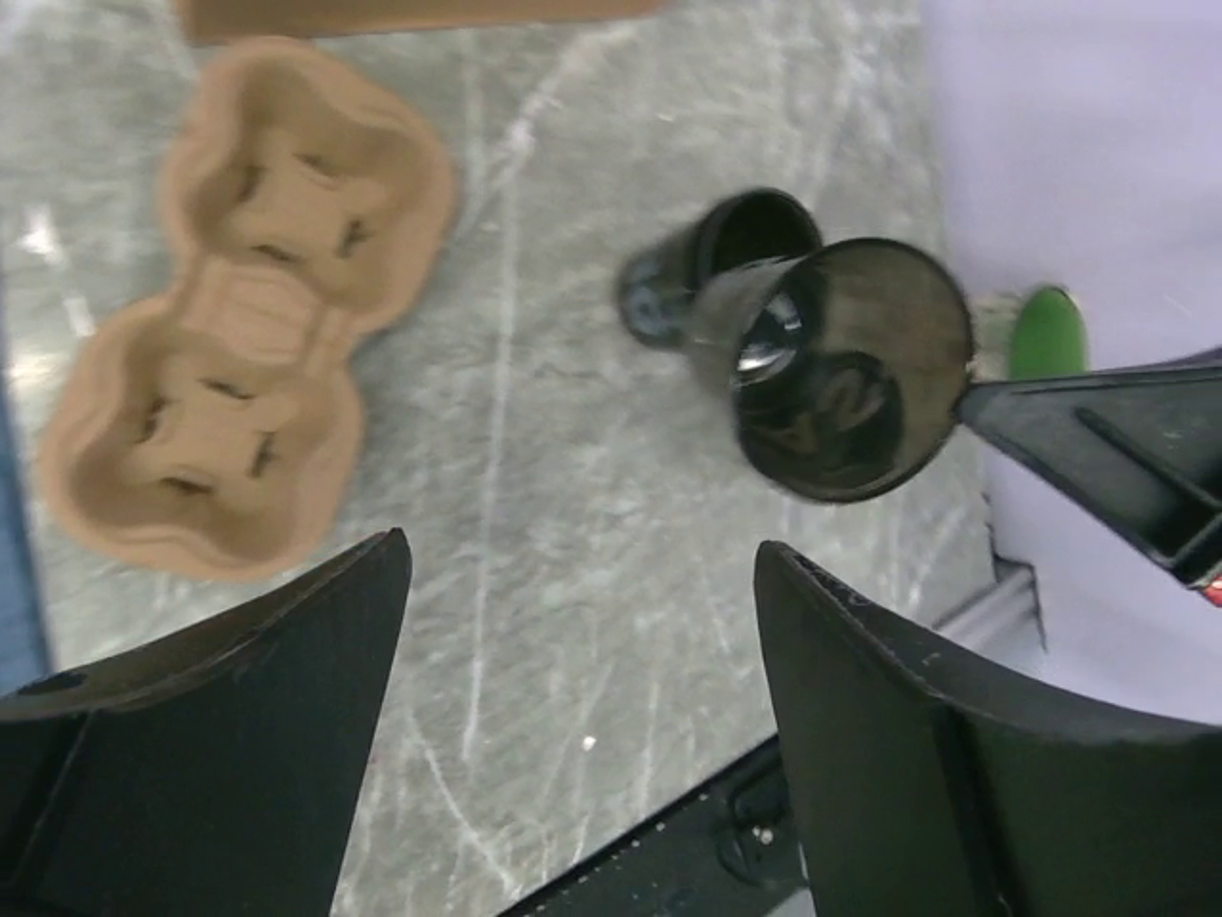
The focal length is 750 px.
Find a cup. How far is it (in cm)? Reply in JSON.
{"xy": [833, 348], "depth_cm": 29.2}
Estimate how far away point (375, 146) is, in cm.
32.5
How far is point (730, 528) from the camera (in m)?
0.52
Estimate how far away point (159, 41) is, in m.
0.33
